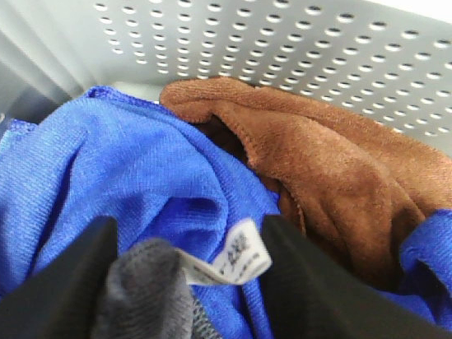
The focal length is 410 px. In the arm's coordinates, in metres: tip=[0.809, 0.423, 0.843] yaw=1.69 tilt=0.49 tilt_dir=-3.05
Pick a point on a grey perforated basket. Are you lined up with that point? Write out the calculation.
Grey perforated basket: pixel (25, 33)
Where the gripper would land: (182, 231)
Offset right in the image ≈ -0.061 m
Offset up in the image ≈ 0.075 m
Image right, in the arm's axes = (cos(yaw), sin(yaw)) = (cos(1.69), sin(1.69)) = (-0.119, 0.993)
Image up, in the arm's axes = (-sin(yaw), cos(yaw)) = (-0.993, -0.119)
Move = offset right × image right + offset up × image up = -0.061 × (-0.119, 0.993) + 0.075 × (-0.993, -0.119) = (-0.067, -0.069) m
New position = tip + move = (0.809, 0.423) + (-0.067, -0.069) = (0.742, 0.354) m
Length of the move = √((-0.067)² + (-0.069)²) = 0.096 m
Lined up (within 0.02 m)? 0.096 ≥ 0.02, so no
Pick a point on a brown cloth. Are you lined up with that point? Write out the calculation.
Brown cloth: pixel (356, 183)
Where the gripper would land: (182, 231)
Offset right in the image ≈ 0.083 m
Offset up in the image ≈ 0.020 m
Image right, in the arm's axes = (cos(yaw), sin(yaw)) = (cos(1.69), sin(1.69)) = (-0.119, 0.993)
Image up, in the arm's axes = (-sin(yaw), cos(yaw)) = (-0.993, -0.119)
Move = offset right × image right + offset up × image up = 0.083 × (-0.119, 0.993) + 0.020 × (-0.993, -0.119) = (-0.030, 0.080) m
New position = tip + move = (0.809, 0.423) + (-0.030, 0.080) = (0.779, 0.503) m
Length of the move = √((-0.030)² + 0.080²) = 0.085 m
Lined up (within 0.02 m)? 0.085 ≥ 0.02, so no
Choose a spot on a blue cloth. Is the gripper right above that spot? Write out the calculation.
Blue cloth: pixel (114, 155)
Where the gripper would land: (182, 231)
Offset right in the image ≈ -0.027 m
Offset up in the image ≈ 0.028 m
Image right, in the arm's axes = (cos(yaw), sin(yaw)) = (cos(1.69), sin(1.69)) = (-0.119, 0.993)
Image up, in the arm's axes = (-sin(yaw), cos(yaw)) = (-0.993, -0.119)
Move = offset right × image right + offset up × image up = -0.027 × (-0.119, 0.993) + 0.028 × (-0.993, -0.119) = (-0.025, -0.030) m
New position = tip + move = (0.809, 0.423) + (-0.025, -0.030) = (0.784, 0.393) m
Length of the move = √((-0.025)² + (-0.030)²) = 0.039 m
Lined up (within 0.02 m)? 0.039 ≥ 0.02, so no
